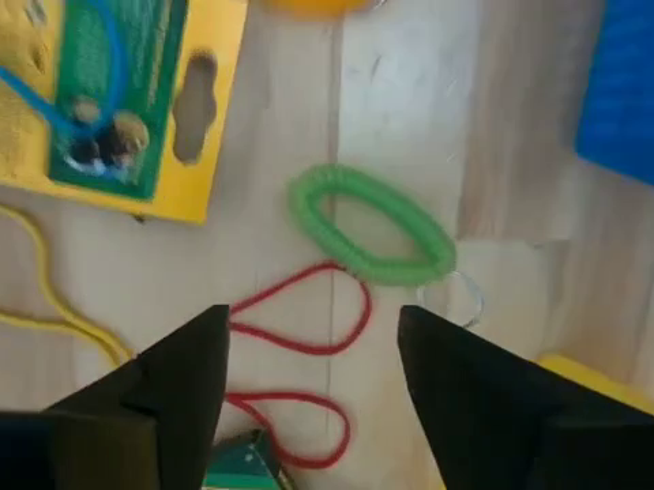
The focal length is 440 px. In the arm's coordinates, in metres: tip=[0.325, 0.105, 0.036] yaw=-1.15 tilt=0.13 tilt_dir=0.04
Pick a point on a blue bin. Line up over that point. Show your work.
Blue bin: at (643, 131)
Where the gripper would land: (295, 266)
Gap right in the picture ~ 0.087 m
Gap up in the picture ~ 0.047 m
Picture right, in the arm's axes = (cos(yaw), sin(yaw)) = (cos(-1.15), sin(-1.15)) = (0.408, -0.913)
Picture up, in the arm's axes = (-sin(yaw), cos(yaw)) = (0.913, 0.408)
Move = gap right * picture right + gap up * picture up = 0.087 * (0.408, -0.913) + 0.047 * (0.913, 0.408) = (0.078, -0.060) m
Target = tip + move = (0.325, 0.105) + (0.078, -0.060) = (0.403, 0.045) m
Length of the move = sqrt(0.078**2 + (-0.060)**2) = 0.098 m
Lined up already (within 0.02 m)? 0.098 >= 0.02, so no
